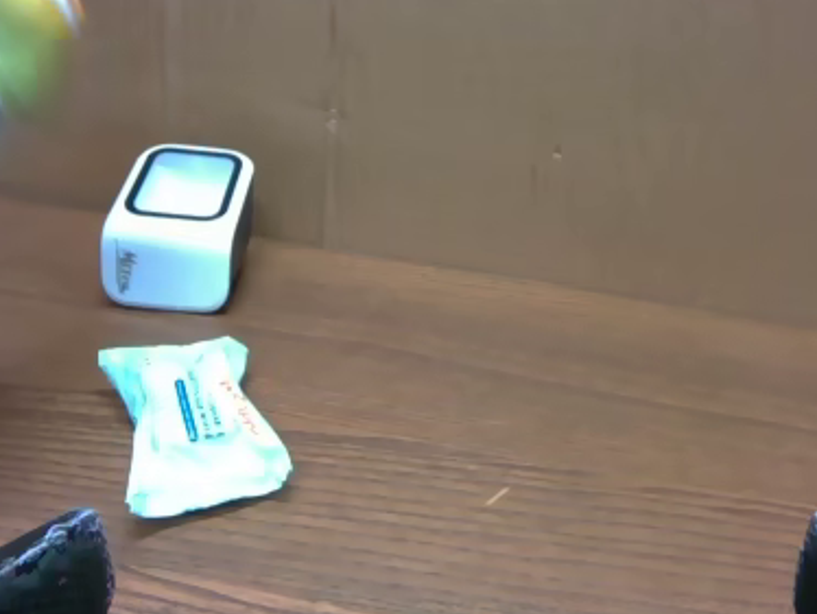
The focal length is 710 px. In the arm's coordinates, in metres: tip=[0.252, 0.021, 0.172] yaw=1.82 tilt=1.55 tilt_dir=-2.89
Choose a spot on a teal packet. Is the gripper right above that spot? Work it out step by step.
Teal packet: pixel (210, 459)
Going straight down, the gripper lands: below the picture
Error right in the picture ~ -0.095 m
Error up in the picture ~ 0.193 m
Picture right, in the arm's axes = (cos(yaw), sin(yaw)) = (cos(1.82), sin(1.82)) = (-0.247, 0.969)
Picture up, in the arm's axes = (-sin(yaw), cos(yaw)) = (-0.969, -0.247)
Move = error right * picture right + error up * picture up = -0.095 * (-0.247, 0.969) + 0.193 * (-0.969, -0.247) = (-0.164, -0.140) m
Target = tip + move = (0.252, 0.021) + (-0.164, -0.140) = (0.088, -0.119) m
Distance to move = sqrt((-0.164)**2 + (-0.140)**2) = 0.216 m
Lined up (within 0.02 m)? 0.216 >= 0.02, so no
